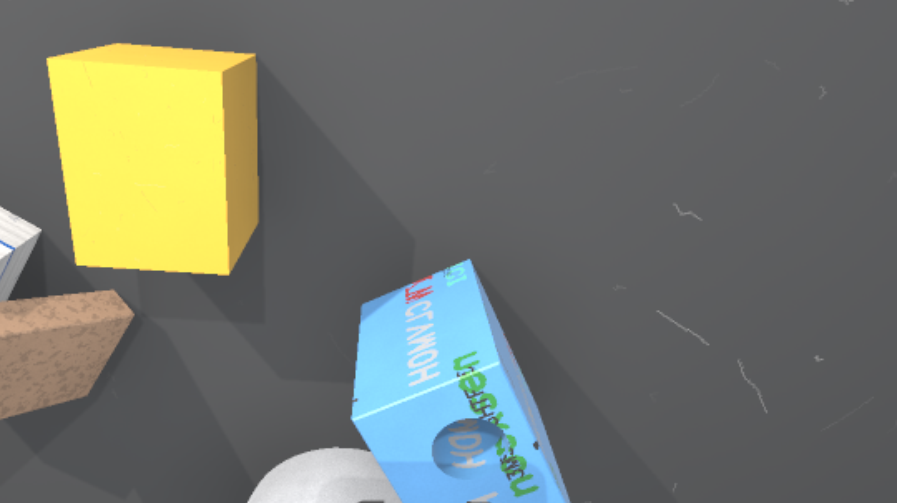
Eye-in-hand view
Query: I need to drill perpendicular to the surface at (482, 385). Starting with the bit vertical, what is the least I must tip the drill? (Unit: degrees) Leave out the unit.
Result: 0
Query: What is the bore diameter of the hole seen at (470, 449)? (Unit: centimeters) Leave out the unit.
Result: 2
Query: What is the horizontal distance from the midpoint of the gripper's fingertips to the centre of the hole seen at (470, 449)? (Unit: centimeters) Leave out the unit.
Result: 2
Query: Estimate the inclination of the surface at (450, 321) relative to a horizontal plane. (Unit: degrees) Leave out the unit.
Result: 90
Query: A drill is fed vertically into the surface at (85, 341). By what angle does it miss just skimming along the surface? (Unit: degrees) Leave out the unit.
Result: 33
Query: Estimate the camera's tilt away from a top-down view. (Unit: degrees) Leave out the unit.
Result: 23
